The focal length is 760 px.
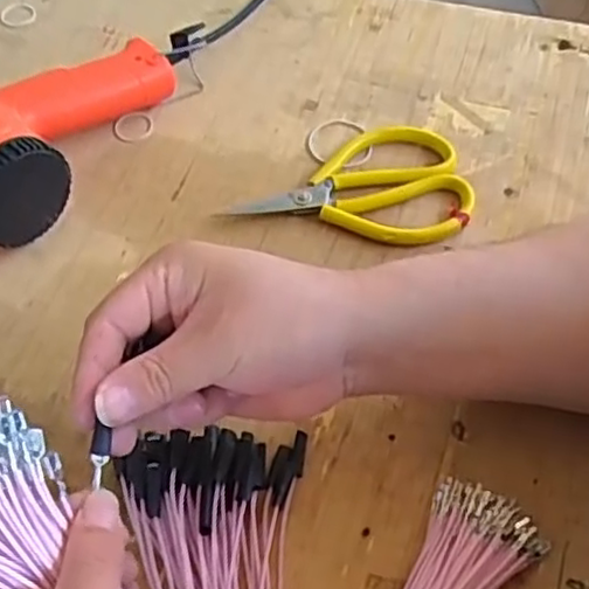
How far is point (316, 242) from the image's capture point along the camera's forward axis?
0.50m

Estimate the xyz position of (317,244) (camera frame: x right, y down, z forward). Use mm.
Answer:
(14, -32, 502)

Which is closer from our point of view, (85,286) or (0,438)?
(0,438)

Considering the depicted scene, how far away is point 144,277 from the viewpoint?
0.33 meters

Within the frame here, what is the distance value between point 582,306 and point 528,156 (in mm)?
191

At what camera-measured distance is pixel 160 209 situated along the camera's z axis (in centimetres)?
51.0

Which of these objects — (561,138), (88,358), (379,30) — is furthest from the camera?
(379,30)

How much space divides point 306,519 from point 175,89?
0.33 m

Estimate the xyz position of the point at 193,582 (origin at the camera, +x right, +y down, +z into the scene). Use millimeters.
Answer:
(-48, 138, 352)

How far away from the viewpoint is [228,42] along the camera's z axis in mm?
590

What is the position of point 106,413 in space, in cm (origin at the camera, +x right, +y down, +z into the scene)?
(-7.6, 4.8, 30.0)

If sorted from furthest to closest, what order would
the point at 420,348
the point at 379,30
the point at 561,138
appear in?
the point at 379,30, the point at 561,138, the point at 420,348

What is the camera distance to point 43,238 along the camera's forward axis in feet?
1.60

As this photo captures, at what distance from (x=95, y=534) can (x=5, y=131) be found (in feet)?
0.88

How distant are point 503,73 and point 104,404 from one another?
16.85 inches

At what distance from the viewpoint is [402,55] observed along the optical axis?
1.986ft

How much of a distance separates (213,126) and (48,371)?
0.22m

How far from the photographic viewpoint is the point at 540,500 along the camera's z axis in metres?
0.41

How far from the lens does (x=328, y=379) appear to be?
34.9 cm

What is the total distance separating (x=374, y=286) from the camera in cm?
35.3

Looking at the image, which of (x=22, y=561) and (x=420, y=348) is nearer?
(x=22, y=561)

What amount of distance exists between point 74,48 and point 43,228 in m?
0.21

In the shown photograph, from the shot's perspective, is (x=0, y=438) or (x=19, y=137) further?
(x=19, y=137)
